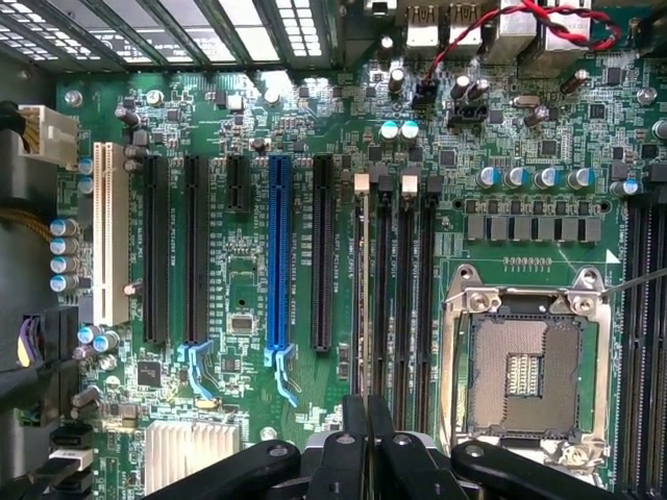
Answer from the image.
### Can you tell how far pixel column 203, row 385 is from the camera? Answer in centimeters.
Roughly 20.4 centimetres.

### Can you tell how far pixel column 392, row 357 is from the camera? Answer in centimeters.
Roughly 19.5 centimetres.

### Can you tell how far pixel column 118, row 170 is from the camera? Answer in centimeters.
Roughly 19.1 centimetres.

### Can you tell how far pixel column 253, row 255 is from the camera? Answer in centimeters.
Roughly 20.0 centimetres.

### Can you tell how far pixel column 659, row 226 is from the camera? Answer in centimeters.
Roughly 18.1 centimetres.

